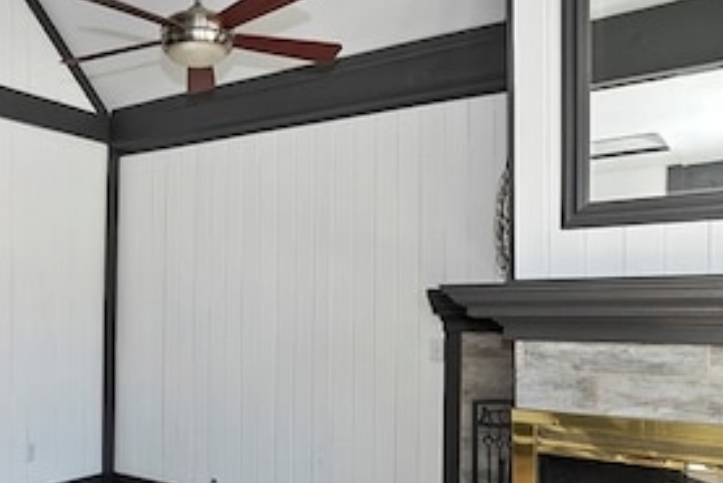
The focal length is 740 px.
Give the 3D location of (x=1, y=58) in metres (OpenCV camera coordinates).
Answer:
(-2.39, -1.23, 4.66)

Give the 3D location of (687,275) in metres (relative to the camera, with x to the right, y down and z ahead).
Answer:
(1.13, 0.15, 3.06)

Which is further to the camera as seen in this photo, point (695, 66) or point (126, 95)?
point (126, 95)

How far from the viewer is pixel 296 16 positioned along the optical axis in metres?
4.52

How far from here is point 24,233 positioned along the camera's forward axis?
4732 millimetres

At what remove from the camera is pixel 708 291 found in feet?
9.78

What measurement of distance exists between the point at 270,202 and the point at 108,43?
160cm

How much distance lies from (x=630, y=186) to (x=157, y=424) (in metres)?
3.45

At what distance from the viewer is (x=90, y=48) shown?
511cm

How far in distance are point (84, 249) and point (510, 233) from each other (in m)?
3.12

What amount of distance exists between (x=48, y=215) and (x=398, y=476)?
9.59ft

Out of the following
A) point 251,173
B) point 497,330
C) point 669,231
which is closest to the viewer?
point 669,231

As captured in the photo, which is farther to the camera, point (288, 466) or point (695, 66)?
point (288, 466)

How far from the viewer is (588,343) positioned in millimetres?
3382

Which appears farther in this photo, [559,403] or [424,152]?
[424,152]

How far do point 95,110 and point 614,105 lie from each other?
3.62m

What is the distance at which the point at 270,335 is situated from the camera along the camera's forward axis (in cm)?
480

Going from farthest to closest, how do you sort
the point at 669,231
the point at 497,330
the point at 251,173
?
1. the point at 251,173
2. the point at 497,330
3. the point at 669,231

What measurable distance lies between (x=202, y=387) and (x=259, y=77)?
2.13 metres

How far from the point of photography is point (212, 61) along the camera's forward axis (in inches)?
128

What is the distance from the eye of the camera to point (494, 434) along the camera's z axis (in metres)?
4.16

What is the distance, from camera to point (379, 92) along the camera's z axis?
460cm

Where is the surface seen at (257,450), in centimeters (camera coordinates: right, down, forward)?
(-69, 138, 476)
